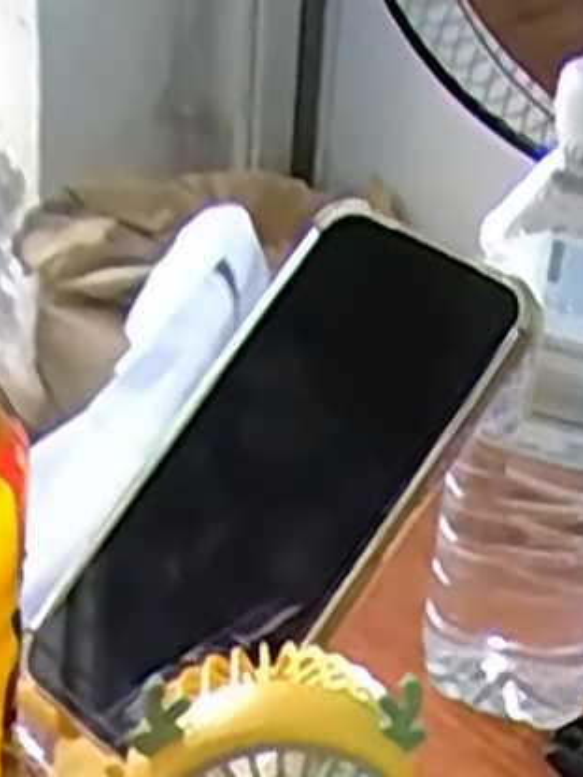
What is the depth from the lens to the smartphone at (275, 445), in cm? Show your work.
Edge pixels: (447, 252), (103, 744)
Real size across the line of sight ≈ 17.1 cm
Apparent size = sqrt((447 - 103)^2 + (744 - 252)^2) = 600 px
Focal length ≈ 1460 px
Depth = focal length * real size / apparent size = 1460 * 17.1 / 600 = 41.6 cm
